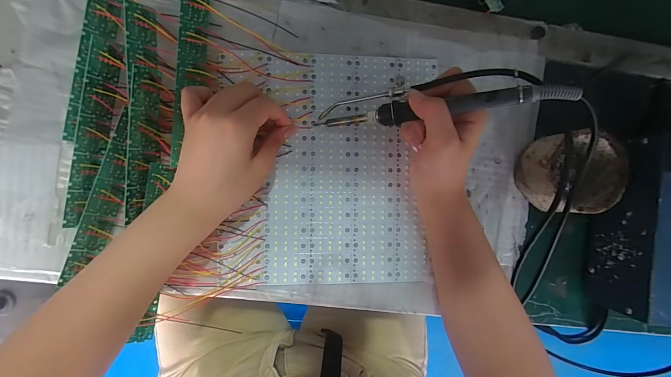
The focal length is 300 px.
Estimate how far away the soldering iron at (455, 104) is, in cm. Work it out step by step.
Opposite edges: (317, 123), (583, 94)
True size across the line of sight ≈ 24.1 cm
Size in the image = √((583 − 317)² + (123 − 94)²) = 268 px
Depth = focal length × true size ÷ size in the image = 300 × 24.1 ÷ 268 = 27.0 cm
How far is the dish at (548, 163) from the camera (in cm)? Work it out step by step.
Opposite edges: (514, 171), (628, 171)
True size across the line of sight ≈ 12.0 cm
Size in the image = 628 − 514 = 114 px
Depth = focal length × true size ÷ size in the image = 300 × 12.0 ÷ 114 = 31.6 cm
